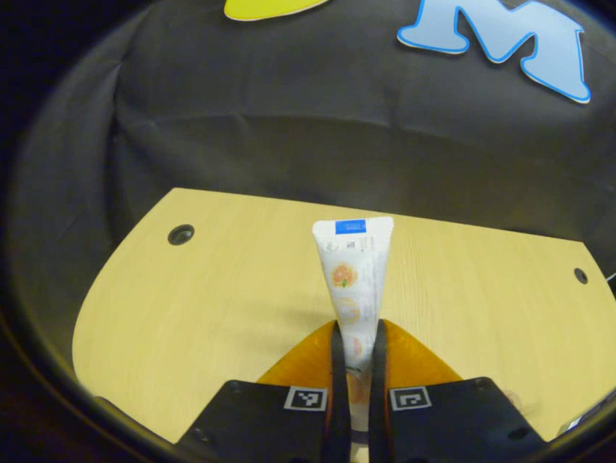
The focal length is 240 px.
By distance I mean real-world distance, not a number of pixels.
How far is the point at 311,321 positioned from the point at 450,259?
0.873 ft

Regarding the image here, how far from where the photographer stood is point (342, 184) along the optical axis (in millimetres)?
468

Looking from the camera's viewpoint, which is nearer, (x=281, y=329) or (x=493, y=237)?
(x=281, y=329)

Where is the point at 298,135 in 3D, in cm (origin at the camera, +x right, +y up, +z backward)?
(-2.7, 21.5, -43.3)

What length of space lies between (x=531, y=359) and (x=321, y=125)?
0.59 m

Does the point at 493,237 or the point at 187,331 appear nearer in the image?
the point at 187,331

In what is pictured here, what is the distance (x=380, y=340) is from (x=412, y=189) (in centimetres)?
39.2

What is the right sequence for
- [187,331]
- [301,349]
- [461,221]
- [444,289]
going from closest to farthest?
[301,349] → [187,331] → [444,289] → [461,221]

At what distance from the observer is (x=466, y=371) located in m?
0.19

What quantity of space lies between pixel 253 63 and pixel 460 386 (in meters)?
0.58

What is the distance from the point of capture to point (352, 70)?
1.071ft

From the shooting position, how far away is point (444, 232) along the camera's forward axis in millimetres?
410

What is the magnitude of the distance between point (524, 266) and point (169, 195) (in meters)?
0.84

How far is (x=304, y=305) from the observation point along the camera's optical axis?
11.85 inches

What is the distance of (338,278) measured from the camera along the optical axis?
108 mm

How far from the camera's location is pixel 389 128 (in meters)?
0.37

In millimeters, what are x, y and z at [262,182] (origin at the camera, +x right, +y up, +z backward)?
(-108, 126, -524)

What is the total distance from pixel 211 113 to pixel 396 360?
0.59 m

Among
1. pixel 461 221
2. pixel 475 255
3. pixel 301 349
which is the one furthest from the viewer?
pixel 461 221

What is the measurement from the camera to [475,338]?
0.23m

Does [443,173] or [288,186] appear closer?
[443,173]

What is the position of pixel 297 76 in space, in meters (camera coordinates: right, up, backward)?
(-0.041, 0.334, -0.361)

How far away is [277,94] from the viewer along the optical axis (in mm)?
393
